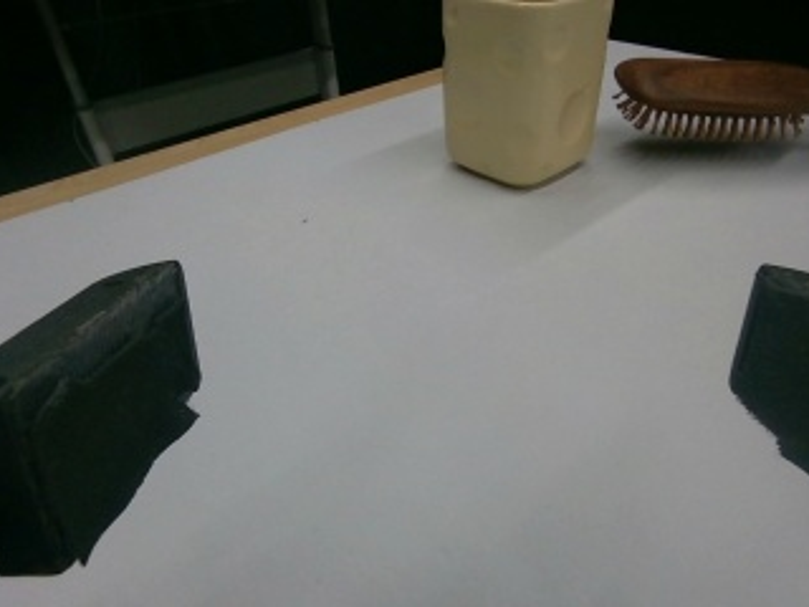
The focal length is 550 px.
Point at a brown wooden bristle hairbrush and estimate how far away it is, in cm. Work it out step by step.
Position in the image: (704, 99)
Edge pixels: (723, 141), (726, 62)
Apparent span = √((726 − 723)² + (141 − 62)²) = 79 px
True span ≈ 5.4 cm
Distance = focal length × true span / apparent span = 550 × 5.4 / 79 = 37.6 cm
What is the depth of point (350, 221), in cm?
33.7
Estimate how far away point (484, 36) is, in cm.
31.2
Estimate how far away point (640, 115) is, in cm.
38.7
